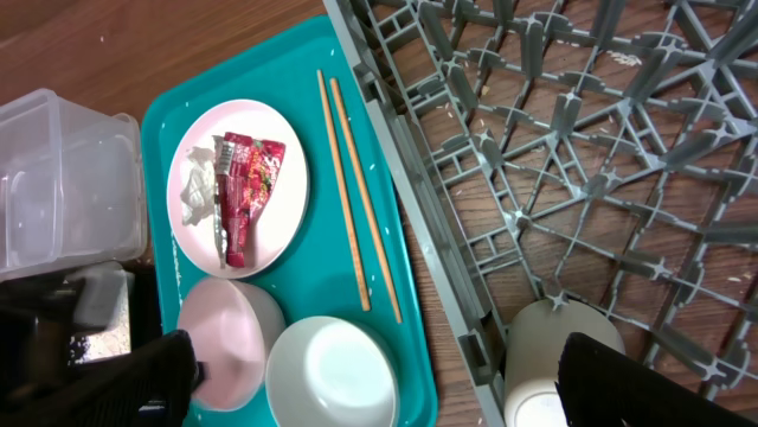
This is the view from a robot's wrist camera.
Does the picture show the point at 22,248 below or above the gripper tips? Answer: above
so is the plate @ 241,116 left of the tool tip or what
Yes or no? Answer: yes
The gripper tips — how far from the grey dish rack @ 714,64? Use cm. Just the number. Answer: 30.5
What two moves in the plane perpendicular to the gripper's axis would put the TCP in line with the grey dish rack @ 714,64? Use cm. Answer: 22.4 right; 5.5 up
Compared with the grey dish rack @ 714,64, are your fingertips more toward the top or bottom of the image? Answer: bottom
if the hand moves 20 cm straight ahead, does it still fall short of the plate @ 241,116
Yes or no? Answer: yes
